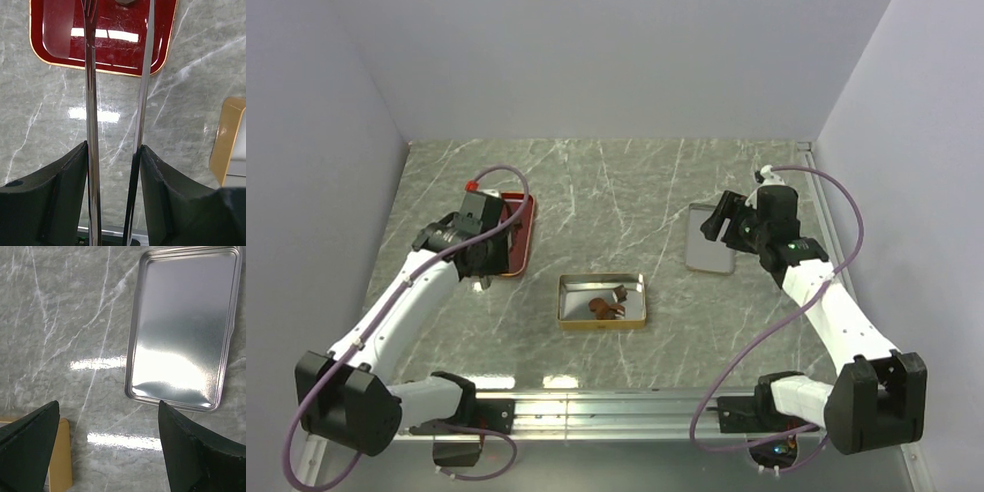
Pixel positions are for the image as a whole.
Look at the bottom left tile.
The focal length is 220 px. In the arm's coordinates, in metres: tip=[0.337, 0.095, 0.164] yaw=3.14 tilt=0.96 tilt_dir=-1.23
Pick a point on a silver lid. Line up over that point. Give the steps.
Silver lid: pixel (184, 330)
Spot straight below the gripper: (164, 394)
Error right in the image ≈ 0.025 m
Error up in the image ≈ 0.081 m
Image right, in the arm's axes = (cos(yaw), sin(yaw)) = (cos(3.14), sin(3.14)) = (-1.000, 0.002)
Image up, in the arm's axes = (-sin(yaw), cos(yaw)) = (-0.002, -1.000)
Move = error right × image right + error up × image up = 0.025 × (-1.000, 0.002) + 0.081 × (-0.002, -1.000) = (-0.025, -0.081) m
Goal = tip + move = (0.337, 0.095) + (-0.025, -0.081) = (0.312, 0.014) m
Distance to move = √((-0.025)² + (-0.081)²) = 0.085 m
Lined up before moving (within 0.02 m)? 0.085 ≥ 0.02, so no
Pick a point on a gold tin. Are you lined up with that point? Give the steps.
Gold tin: pixel (61, 465)
Spot straight below the gripper: (164, 394)
Error right in the image ≈ -0.147 m
Error up in the image ≈ -0.107 m
Image right, in the arm's axes = (cos(yaw), sin(yaw)) = (cos(3.14), sin(3.14)) = (-1.000, 0.002)
Image up, in the arm's axes = (-sin(yaw), cos(yaw)) = (-0.002, -1.000)
Move = error right × image right + error up × image up = -0.147 × (-1.000, 0.002) + (-0.107) × (-0.002, -1.000) = (0.147, 0.107) m
Goal = tip + move = (0.337, 0.095) + (0.147, 0.107) = (0.484, 0.202) m
Distance to move = √(0.147² + 0.107²) = 0.182 m
Lined up (within 0.02 m)? 0.182 ≥ 0.02, so no
